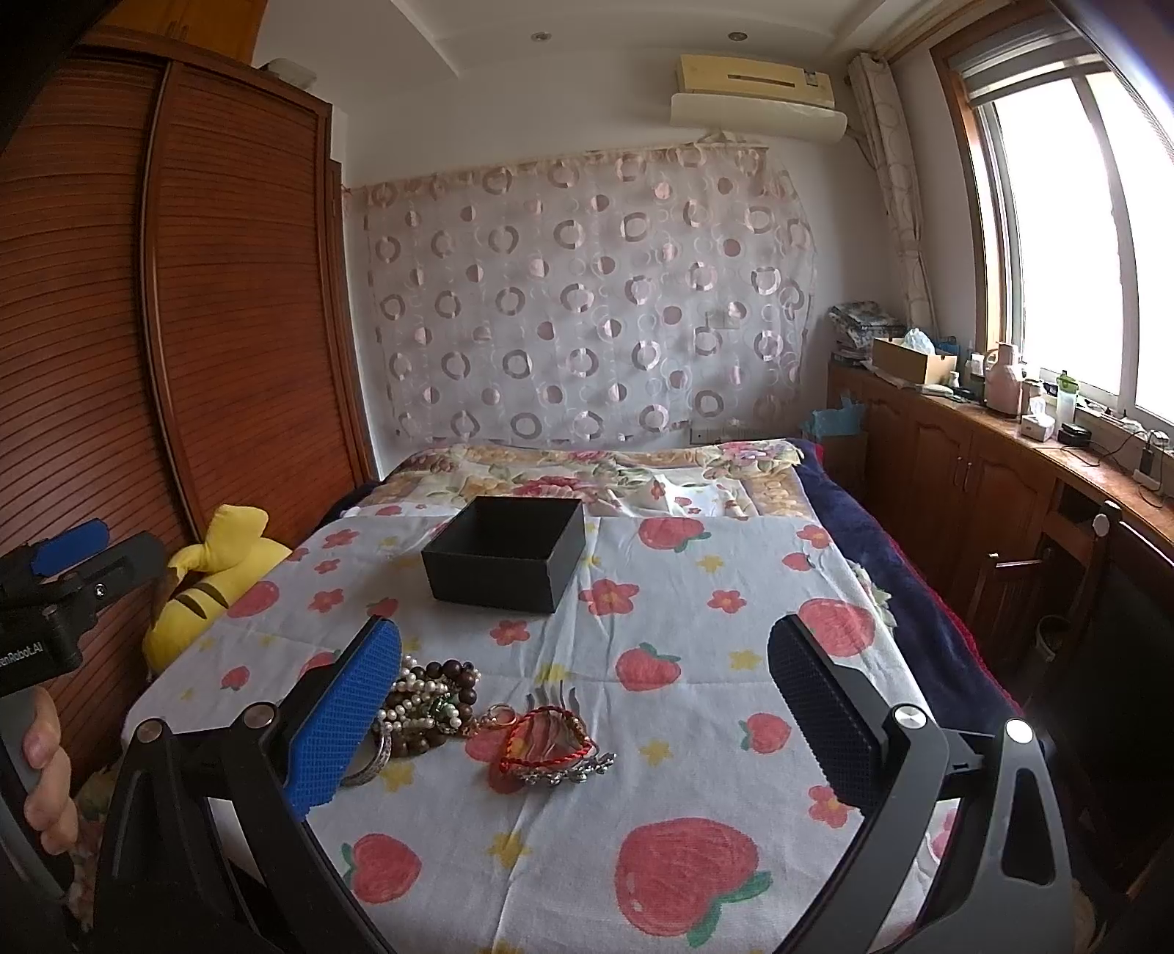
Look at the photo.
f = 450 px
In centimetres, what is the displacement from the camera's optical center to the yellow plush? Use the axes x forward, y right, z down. (63.4, -63.8, 10.9)
